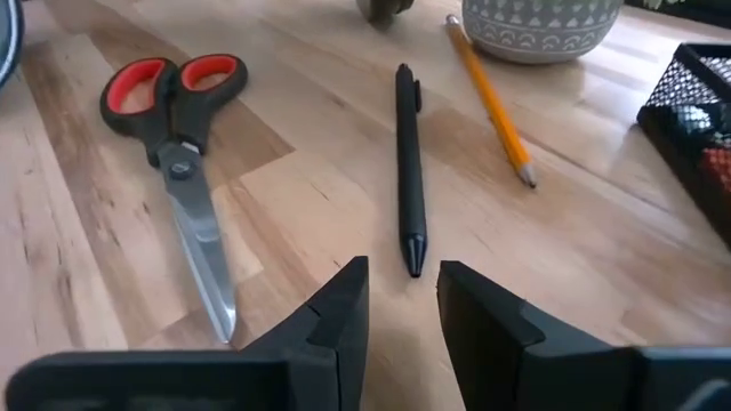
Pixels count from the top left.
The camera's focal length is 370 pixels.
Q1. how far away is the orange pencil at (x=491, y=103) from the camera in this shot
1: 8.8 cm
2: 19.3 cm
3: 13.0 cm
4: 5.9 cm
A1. 2

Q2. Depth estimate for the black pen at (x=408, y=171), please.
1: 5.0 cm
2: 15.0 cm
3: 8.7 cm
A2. 2

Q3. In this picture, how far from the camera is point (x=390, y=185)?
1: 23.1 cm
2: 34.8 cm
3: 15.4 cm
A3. 3

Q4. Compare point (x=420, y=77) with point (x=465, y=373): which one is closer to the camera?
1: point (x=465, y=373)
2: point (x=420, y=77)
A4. 1

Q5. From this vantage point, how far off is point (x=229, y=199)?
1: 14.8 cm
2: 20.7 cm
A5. 1

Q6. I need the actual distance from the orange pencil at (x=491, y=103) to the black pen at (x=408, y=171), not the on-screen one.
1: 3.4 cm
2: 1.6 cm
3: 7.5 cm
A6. 3

